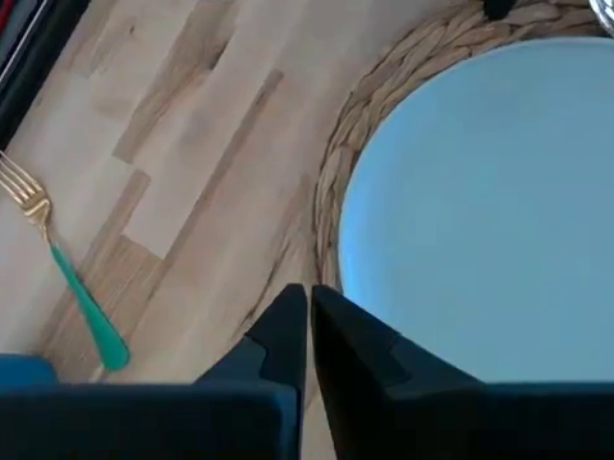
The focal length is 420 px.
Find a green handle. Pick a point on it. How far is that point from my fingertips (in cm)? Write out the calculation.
Where the fingertips would meet: pixel (314, 306), depth ≈ 11.0 cm
Green handle: pixel (111, 346), depth ≈ 32.5 cm
Forward = object depth - fingertip depth = 32.5 - 11.0 = 21.5 cm
Right of the fingertips ≈ -13.9 cm
Down from the fingertips ≈ 7.0 cm
Distance = sqrt(forward^2 + right^2 + down^2) = sqrt(21.5^2 + (-13.9)^2 + 7.0^2) = 26.5 cm
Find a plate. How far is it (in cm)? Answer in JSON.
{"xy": [509, 244], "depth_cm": 26.6}
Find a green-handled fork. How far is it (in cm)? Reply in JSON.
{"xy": [30, 196], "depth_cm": 35.4}
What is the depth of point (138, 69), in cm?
34.9
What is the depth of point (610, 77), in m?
0.266
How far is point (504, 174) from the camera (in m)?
0.273
